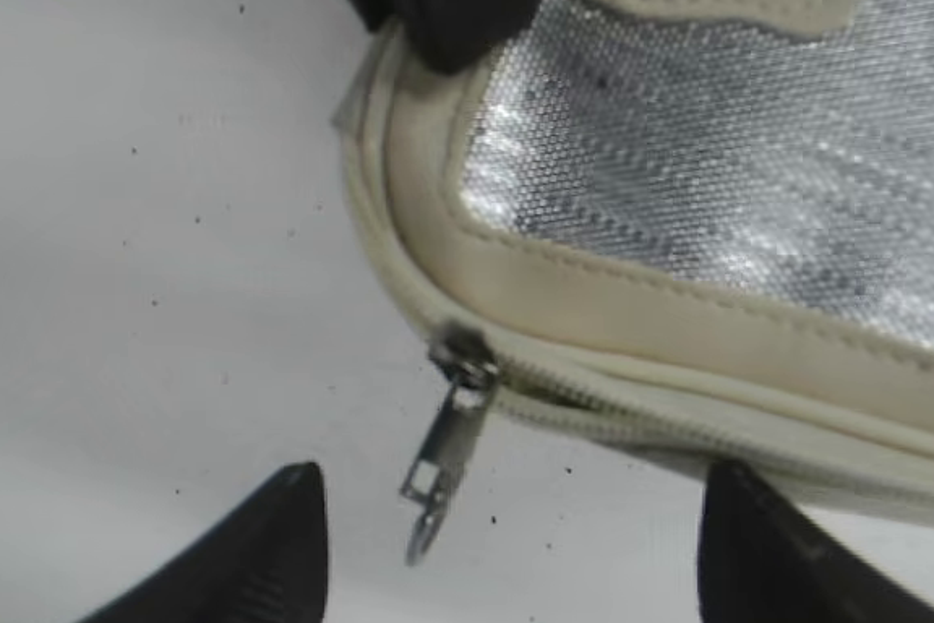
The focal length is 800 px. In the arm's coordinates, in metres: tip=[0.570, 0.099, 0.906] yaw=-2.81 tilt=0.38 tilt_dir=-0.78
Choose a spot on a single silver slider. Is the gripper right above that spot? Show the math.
Single silver slider: at (462, 349)
Going straight down, the gripper lands at: (575, 394)
Error right in the picture ≈ -0.006 m
Error up in the picture ≈ 0.025 m
Picture right, in the arm's axes = (cos(yaw), sin(yaw)) = (cos(-2.81), sin(-2.81)) = (-0.946, -0.326)
Picture up, in the arm's axes = (-sin(yaw), cos(yaw)) = (0.326, -0.946)
Move = error right · picture right + error up · picture up = -0.006 · (-0.946, -0.326) + 0.025 · (0.326, -0.946) = (0.014, -0.022) m
Goal = tip + move = (0.570, 0.099) + (0.014, -0.022) = (0.584, 0.077) m
Distance to move = √(0.014² + (-0.022)²) = 0.026 m
Lined up (within 0.02 m)? 0.026 ≥ 0.02, so no
